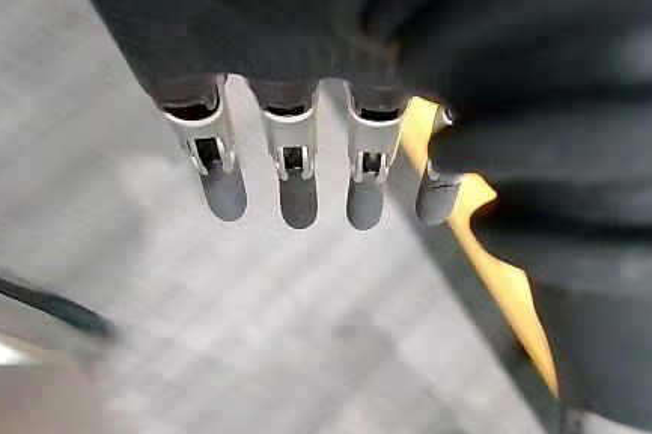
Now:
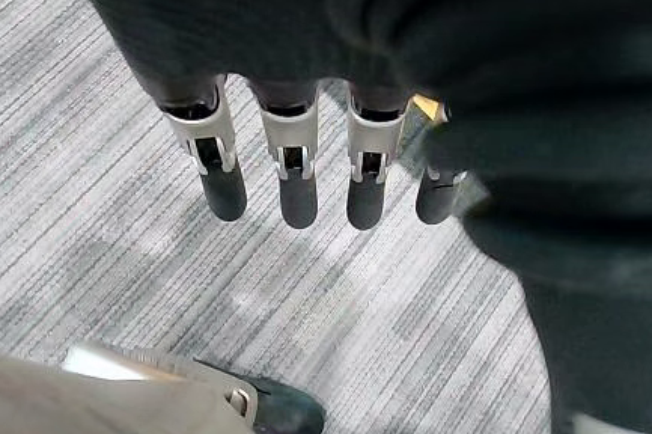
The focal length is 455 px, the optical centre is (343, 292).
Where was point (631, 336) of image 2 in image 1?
on the gripper
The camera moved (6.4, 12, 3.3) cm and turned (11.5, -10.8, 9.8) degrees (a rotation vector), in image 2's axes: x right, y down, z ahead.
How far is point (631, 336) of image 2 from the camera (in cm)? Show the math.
Same point in image 1: it moves with the camera, so can't triangulate
Depth ≈ 6.3 cm
